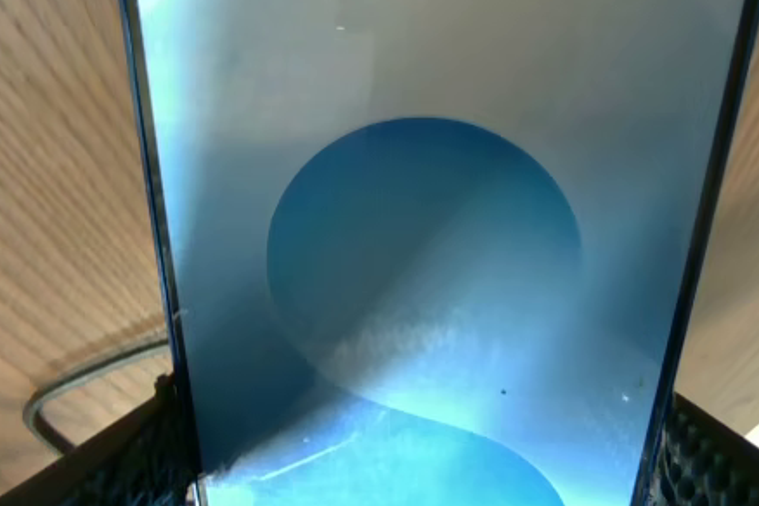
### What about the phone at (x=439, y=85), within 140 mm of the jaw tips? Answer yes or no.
yes

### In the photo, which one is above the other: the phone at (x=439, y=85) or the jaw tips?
the phone at (x=439, y=85)

